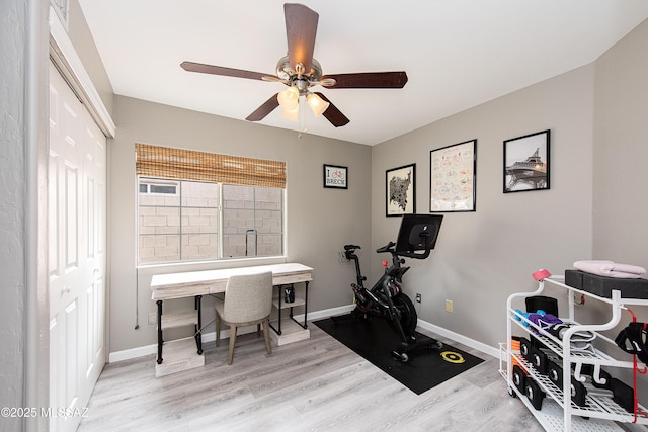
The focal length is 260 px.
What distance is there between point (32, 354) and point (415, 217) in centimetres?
259

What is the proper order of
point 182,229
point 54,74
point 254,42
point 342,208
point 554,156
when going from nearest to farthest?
point 54,74
point 254,42
point 554,156
point 182,229
point 342,208

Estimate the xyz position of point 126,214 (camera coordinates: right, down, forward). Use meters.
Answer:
(-1.95, -0.01, 2.56)

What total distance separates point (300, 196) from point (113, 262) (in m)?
2.11

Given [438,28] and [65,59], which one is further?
[438,28]

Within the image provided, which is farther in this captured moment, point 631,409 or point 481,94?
point 481,94

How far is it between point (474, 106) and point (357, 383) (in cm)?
295

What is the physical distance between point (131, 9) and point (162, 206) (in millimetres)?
1921

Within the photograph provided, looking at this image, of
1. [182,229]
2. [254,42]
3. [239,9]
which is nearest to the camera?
[239,9]

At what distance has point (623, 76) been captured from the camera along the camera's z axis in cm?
175

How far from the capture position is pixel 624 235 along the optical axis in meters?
1.73

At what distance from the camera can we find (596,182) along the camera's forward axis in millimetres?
1961

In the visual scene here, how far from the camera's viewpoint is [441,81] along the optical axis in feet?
7.48

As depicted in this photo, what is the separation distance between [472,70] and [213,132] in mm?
2636

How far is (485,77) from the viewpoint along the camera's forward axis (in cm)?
222

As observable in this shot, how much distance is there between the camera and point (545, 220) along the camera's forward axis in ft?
7.38

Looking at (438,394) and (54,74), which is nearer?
(54,74)

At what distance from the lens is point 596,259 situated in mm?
1959

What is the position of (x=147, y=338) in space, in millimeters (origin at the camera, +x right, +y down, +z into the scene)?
(-1791, 1242, 2639)

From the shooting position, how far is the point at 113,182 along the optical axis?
251 centimetres

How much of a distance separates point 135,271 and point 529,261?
147 inches

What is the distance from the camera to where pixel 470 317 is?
9.16 feet

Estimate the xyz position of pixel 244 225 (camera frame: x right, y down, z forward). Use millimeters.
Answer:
(-1067, 122, 3494)
